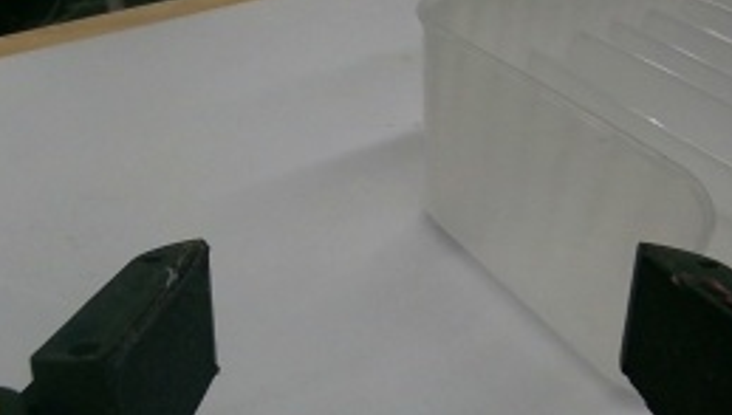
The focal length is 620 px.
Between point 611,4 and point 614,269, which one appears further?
point 611,4

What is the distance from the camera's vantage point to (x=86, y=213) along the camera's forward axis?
26.6 cm

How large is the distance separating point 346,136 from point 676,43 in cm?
15.9

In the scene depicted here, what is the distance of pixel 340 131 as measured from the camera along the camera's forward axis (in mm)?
316

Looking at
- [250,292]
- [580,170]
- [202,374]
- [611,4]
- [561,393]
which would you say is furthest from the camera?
[611,4]

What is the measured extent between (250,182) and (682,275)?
0.725 feet

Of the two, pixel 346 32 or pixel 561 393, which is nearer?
pixel 561 393

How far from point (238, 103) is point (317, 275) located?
0.436ft

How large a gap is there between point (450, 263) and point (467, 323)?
0.030 meters

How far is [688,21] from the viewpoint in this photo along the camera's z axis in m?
0.295

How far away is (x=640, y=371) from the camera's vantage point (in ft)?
0.320

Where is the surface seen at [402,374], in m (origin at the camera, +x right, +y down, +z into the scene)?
(0.013, 0.058, 0.209)

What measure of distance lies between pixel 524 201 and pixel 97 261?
16.8 cm

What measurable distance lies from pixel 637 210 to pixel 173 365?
130mm

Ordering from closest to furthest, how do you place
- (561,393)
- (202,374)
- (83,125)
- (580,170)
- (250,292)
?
(202,374)
(580,170)
(561,393)
(250,292)
(83,125)

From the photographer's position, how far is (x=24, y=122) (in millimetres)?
316

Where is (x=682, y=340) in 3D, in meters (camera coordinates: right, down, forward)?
(0.045, 0.019, 0.086)

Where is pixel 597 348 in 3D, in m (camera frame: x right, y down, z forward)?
(0.078, 0.048, 0.204)

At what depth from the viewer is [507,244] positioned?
221 mm

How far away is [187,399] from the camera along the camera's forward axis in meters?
0.083

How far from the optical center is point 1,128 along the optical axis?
312mm

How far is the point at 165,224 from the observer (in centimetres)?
26.2

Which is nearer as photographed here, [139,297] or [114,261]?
[139,297]
